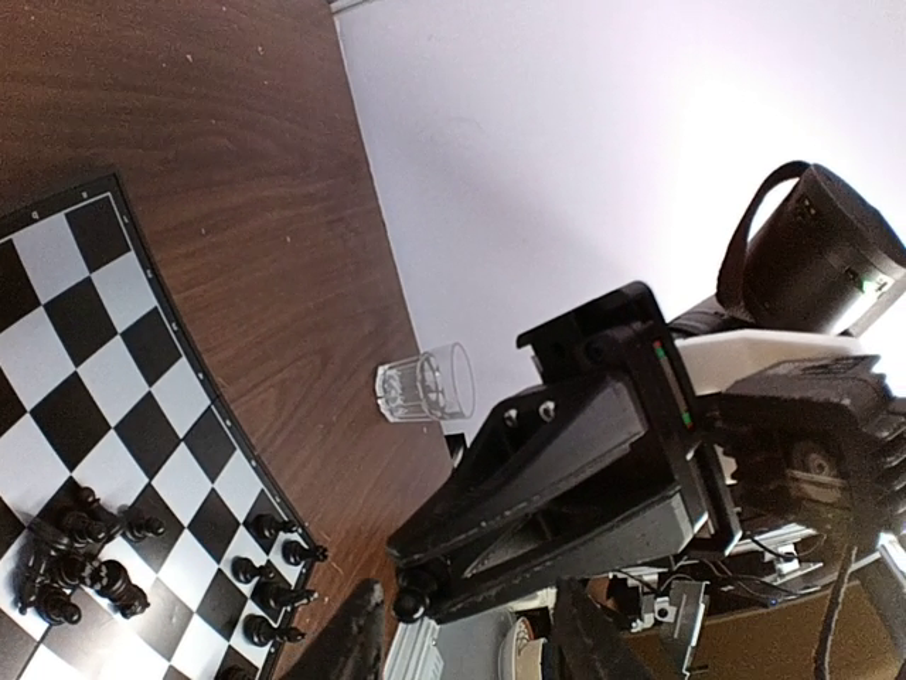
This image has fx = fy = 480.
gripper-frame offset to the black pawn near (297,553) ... 11.3 cm left, 14.7 cm down, 13.8 cm forward
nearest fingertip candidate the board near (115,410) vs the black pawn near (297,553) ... board
